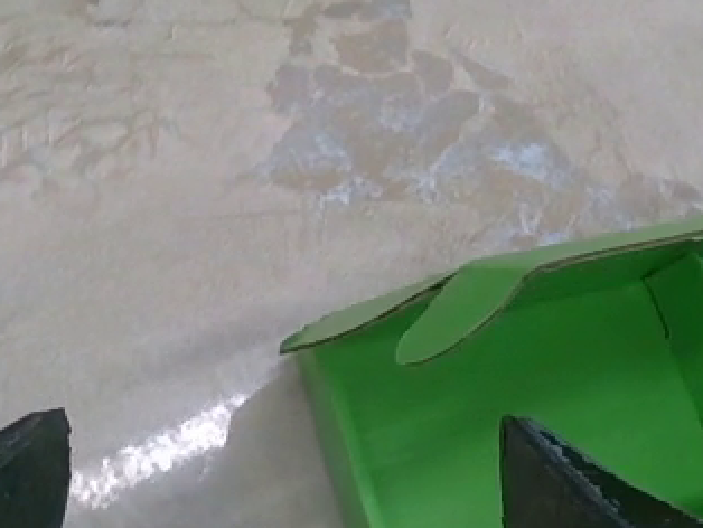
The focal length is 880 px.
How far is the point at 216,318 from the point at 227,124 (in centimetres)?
6.4

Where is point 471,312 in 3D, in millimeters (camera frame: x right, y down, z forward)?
(19, 8, 140)

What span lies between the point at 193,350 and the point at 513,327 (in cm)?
9.8

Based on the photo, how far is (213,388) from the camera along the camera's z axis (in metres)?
0.238

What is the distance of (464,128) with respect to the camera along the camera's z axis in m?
0.296

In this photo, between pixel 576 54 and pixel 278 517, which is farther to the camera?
pixel 576 54

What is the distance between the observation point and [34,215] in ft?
0.796

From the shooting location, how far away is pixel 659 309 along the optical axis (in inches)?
11.21

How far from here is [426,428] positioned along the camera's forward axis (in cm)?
24.9

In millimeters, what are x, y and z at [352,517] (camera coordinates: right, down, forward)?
(0, 66, 225)

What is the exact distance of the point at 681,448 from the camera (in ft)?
0.887

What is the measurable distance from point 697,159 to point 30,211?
0.756 feet

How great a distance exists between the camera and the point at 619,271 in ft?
0.870

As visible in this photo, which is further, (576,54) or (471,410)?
(576,54)

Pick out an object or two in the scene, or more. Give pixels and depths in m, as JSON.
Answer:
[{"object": "paper box", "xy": [601, 381], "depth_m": 0.271}]

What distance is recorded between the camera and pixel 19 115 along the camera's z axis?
253 mm
